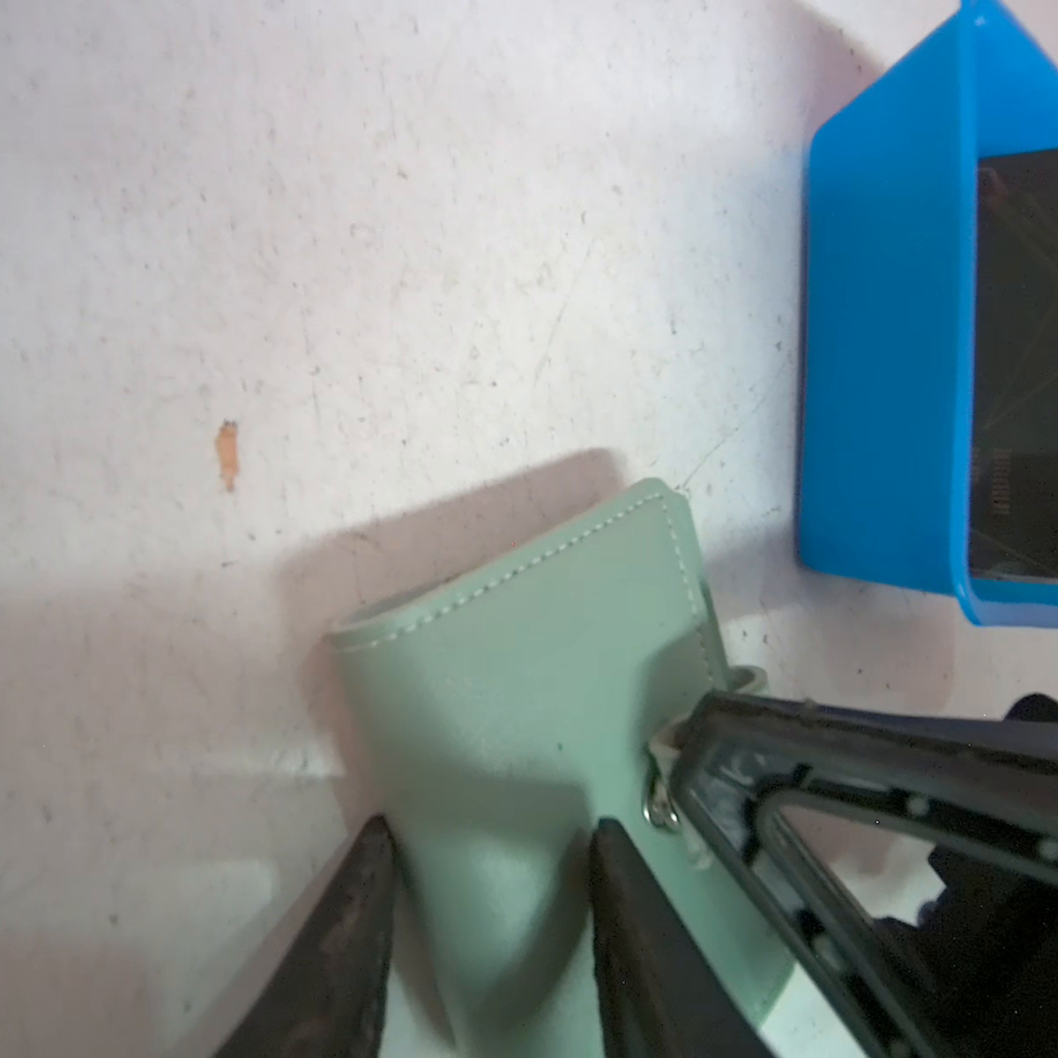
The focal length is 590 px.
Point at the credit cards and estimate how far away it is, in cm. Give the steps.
Position in the image: (1021, 368)
Edges: (1043, 584), (1052, 149)
Size in the image = √((1052 − 1043)² + (584 − 149)²) = 435 px
Actual size ≈ 9.7 cm
Depth = focal length × actual size / size in the image = 590 × 9.7 / 435 = 13.2 cm
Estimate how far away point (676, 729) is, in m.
0.108
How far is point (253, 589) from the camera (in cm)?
8.9
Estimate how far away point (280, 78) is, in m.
0.094
